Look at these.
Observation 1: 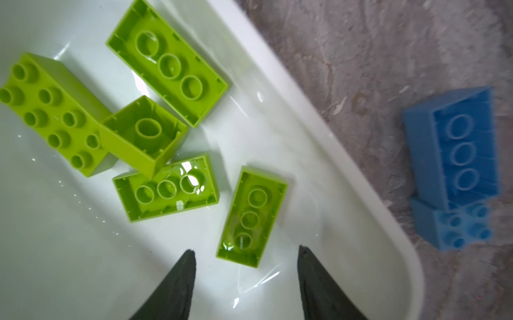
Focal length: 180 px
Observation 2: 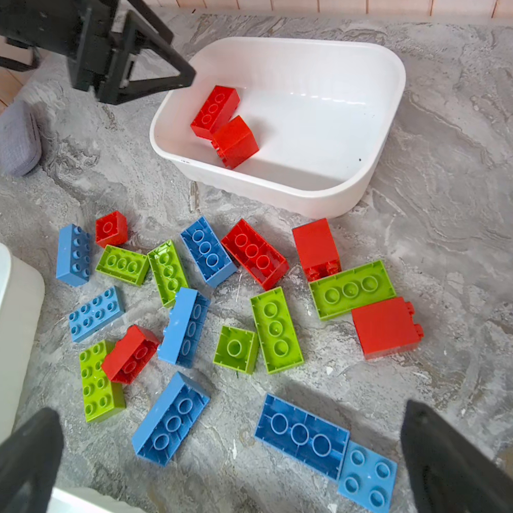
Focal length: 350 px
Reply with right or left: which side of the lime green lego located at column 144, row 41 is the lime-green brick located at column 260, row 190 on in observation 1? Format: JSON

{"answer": "right"}

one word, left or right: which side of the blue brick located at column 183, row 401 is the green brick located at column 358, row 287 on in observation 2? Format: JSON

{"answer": "right"}

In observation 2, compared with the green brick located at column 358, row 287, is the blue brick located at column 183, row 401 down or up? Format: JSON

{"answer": "down"}

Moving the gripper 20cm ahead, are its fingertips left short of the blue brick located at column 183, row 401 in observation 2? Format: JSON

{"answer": false}

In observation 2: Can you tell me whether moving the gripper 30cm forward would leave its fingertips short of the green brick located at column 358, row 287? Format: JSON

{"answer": false}

